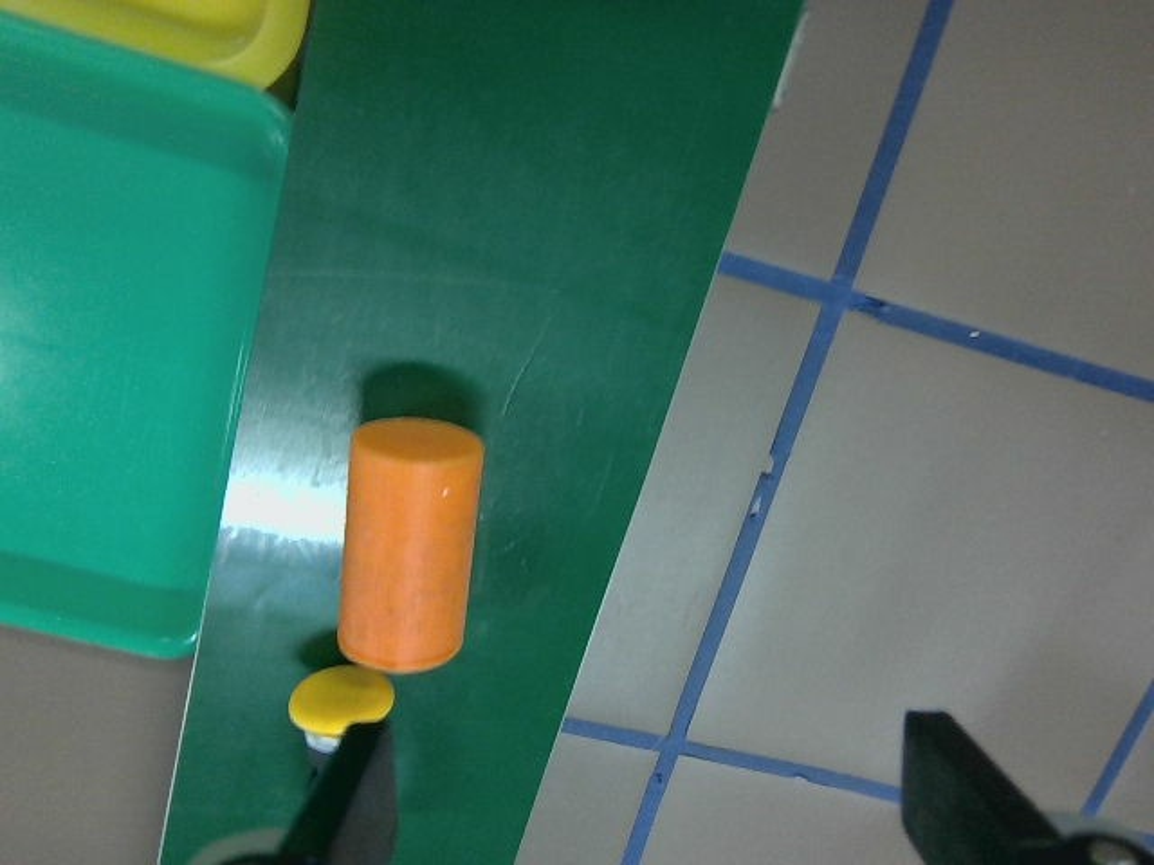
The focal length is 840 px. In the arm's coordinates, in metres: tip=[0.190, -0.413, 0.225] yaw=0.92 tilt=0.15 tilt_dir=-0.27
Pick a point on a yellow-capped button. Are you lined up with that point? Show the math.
Yellow-capped button: pixel (338, 698)
Where the gripper would land: (591, 487)
Gap right in the image ~ -0.101 m
Gap up in the image ~ -0.081 m
Image right, in the arm's axes = (cos(yaw), sin(yaw)) = (cos(0.92), sin(0.92)) = (0.606, 0.796)
Image up, in the arm's axes = (-sin(yaw), cos(yaw)) = (-0.796, 0.606)
Move = gap right * image right + gap up * image up = -0.101 * (0.606, 0.796) + (-0.081) * (-0.796, 0.606) = (0.003, -0.129) m
New position = tip + move = (0.190, -0.413) + (0.003, -0.129) = (0.193, -0.542) m
Length of the move = sqrt(0.003**2 + (-0.129)**2) = 0.129 m
Lined up (within 0.02 m)? 0.129 >= 0.02, so no
